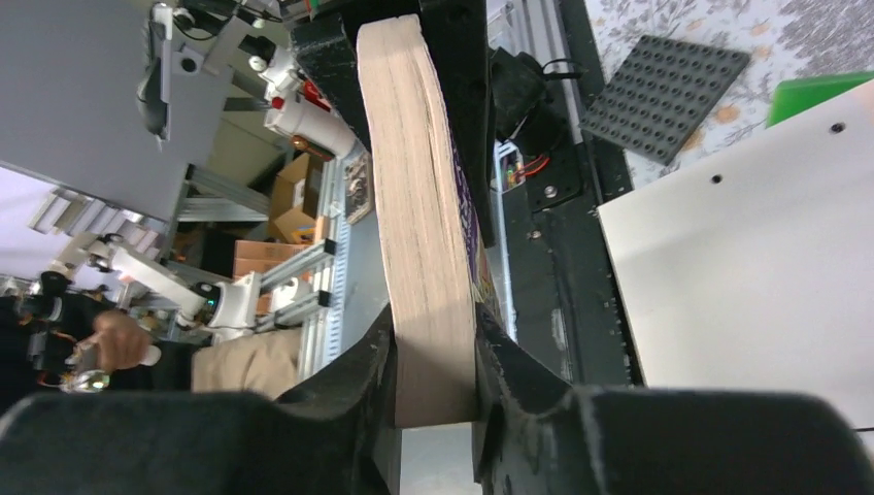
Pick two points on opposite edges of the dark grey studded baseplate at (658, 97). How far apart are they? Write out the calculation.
True size ≈ 12.6 cm
Edges: (623, 146), (698, 45)
Apparent size = √((698 − 623)² + (146 − 45)²) = 126 px
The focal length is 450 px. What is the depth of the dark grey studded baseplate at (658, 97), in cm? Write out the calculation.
Depth = focal length × true size ÷ apparent size = 450 × 12.6 ÷ 126 = 45.0 cm
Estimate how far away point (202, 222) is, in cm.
274.2
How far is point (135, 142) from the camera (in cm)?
202.5
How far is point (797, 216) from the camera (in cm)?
34.7
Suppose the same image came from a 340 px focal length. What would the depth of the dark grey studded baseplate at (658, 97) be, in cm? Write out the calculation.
Depth = focal length × true size ÷ apparent size = 340 × 12.6 ÷ 126 = 34.0 cm
